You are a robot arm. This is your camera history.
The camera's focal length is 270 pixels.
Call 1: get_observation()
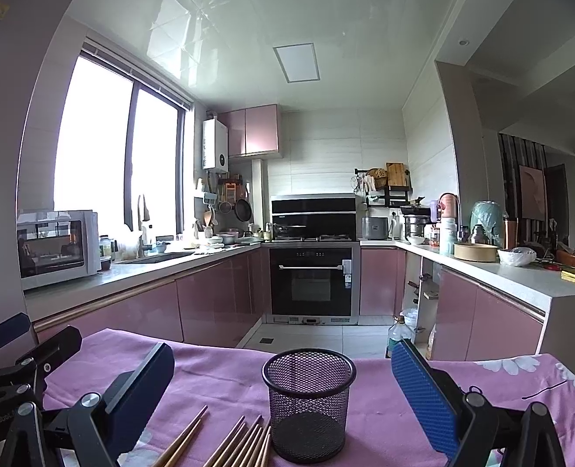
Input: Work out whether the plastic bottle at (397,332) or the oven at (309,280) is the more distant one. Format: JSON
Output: {"result": "oven"}
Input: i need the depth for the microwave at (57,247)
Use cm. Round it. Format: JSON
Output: {"result_cm": 63}
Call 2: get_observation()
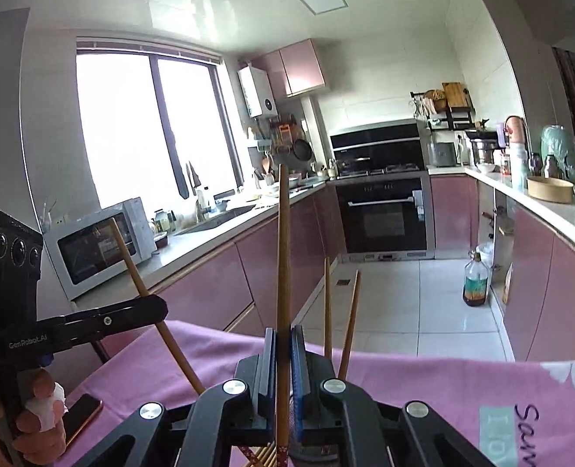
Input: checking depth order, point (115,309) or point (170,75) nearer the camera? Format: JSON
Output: {"result": "point (115,309)"}
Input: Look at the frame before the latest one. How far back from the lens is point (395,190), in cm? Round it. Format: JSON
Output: {"result_cm": 264}
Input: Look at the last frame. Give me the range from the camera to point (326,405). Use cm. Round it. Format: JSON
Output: {"result_cm": 7}
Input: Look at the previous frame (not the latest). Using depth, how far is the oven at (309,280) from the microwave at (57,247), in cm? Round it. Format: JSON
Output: {"result_cm": 199}
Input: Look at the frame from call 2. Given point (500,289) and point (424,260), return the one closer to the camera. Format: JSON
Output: {"result": "point (500,289)"}
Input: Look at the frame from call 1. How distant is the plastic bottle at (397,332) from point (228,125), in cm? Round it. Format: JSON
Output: {"result_cm": 254}
